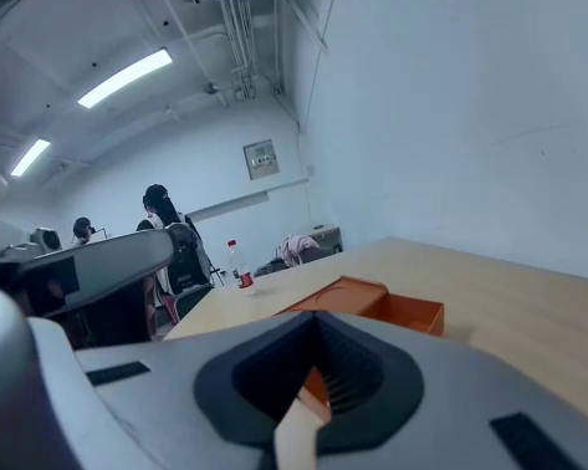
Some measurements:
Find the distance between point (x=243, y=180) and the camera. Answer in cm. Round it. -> Around 283cm
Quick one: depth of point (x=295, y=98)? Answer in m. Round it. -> Around 2.30m
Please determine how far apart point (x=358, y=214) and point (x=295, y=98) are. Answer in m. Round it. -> Around 2.06m
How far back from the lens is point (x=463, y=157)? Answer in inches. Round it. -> Around 16in
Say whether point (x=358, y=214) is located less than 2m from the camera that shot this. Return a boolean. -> True
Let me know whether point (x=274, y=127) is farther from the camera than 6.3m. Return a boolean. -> False
